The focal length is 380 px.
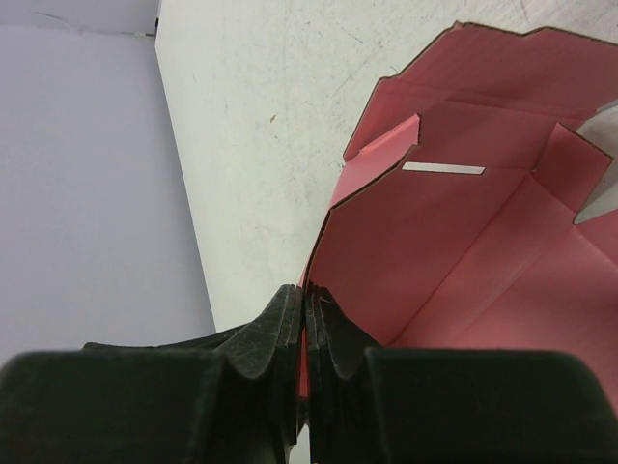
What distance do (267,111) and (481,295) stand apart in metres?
0.243

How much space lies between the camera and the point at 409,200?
145mm

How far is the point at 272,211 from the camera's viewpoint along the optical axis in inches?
14.28

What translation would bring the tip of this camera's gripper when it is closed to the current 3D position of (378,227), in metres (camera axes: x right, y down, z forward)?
(0.031, -0.020, 0.001)

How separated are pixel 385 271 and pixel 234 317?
40.4 cm

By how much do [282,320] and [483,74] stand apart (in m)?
0.090

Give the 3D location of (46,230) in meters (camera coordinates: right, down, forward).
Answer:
(-0.424, 0.000, 0.613)

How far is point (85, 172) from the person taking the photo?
65.4cm

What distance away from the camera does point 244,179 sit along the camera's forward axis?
0.416m

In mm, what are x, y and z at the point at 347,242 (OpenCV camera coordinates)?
(16, 4, 148)

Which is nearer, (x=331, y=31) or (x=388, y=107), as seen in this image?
(x=388, y=107)

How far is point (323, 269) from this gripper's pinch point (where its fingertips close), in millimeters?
10

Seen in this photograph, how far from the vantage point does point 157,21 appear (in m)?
0.724

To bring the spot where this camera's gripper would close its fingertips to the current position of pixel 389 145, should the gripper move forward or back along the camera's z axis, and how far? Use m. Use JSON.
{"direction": "back", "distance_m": 0.029}

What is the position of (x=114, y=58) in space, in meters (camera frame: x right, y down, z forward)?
(-0.364, -0.325, 0.711)

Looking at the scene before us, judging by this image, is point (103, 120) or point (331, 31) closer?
point (331, 31)

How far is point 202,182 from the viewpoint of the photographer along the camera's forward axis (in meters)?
0.577

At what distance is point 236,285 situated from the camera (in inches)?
20.01

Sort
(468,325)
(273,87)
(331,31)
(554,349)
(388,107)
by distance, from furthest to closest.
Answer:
(273,87) > (331,31) > (468,325) > (554,349) > (388,107)

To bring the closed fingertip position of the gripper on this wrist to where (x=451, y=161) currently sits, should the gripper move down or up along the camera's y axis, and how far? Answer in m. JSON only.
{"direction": "up", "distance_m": 0.043}

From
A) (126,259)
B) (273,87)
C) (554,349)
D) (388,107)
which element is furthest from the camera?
(126,259)

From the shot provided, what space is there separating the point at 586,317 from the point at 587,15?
10.1cm

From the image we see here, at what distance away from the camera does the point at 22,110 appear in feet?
2.064

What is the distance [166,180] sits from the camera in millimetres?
711

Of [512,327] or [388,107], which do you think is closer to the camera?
[388,107]

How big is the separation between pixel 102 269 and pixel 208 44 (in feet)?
1.345
